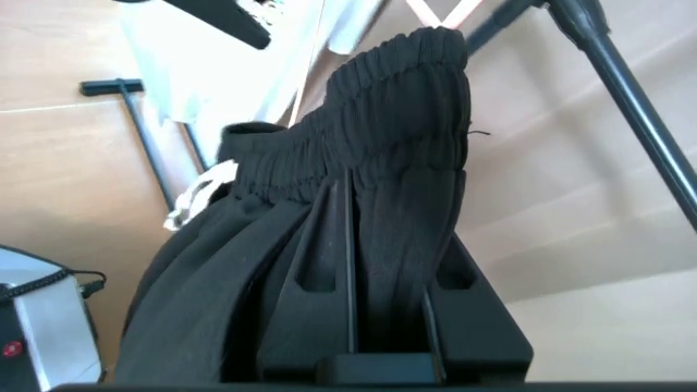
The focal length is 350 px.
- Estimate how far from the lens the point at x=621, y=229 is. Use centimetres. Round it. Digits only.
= 53
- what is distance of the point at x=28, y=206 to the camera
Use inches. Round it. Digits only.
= 39
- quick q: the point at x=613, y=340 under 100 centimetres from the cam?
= yes
